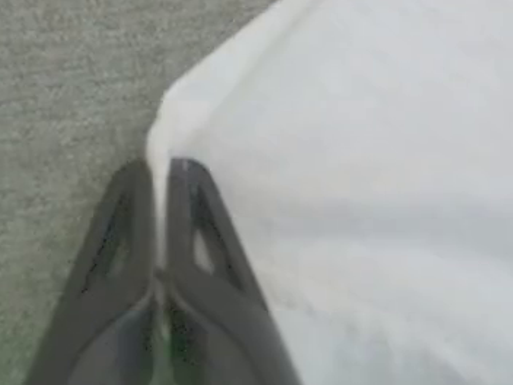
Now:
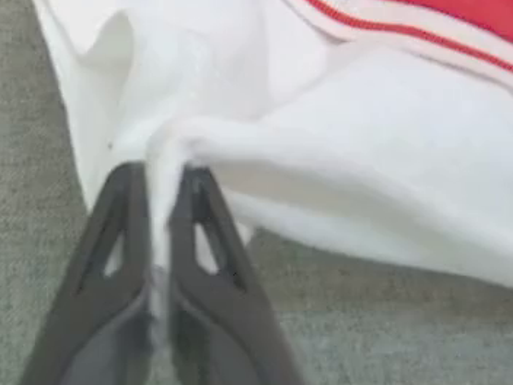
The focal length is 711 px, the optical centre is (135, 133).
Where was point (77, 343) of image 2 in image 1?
on the gripper
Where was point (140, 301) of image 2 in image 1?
on the gripper
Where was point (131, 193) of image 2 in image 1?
on the gripper
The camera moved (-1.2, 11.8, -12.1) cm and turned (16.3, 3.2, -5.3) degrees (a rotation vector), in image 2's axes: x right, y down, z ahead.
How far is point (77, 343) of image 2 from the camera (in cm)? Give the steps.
Match in image 1: it moves with the camera, so can't triangulate
Depth ~ 7.4 cm
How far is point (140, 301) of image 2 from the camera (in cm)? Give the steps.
Match in image 1: it moves with the camera, so can't triangulate
Depth ~ 7.9 cm
